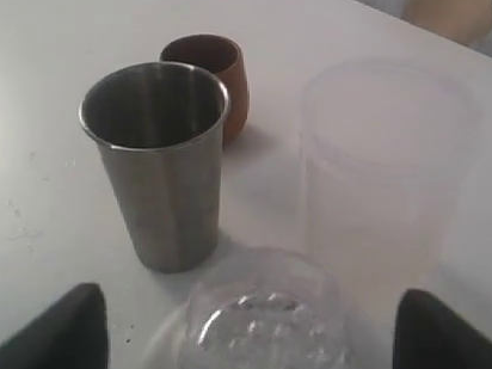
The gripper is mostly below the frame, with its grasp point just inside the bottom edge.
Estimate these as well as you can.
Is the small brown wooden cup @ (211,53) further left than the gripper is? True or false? true
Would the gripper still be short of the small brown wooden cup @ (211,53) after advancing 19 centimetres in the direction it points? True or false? true
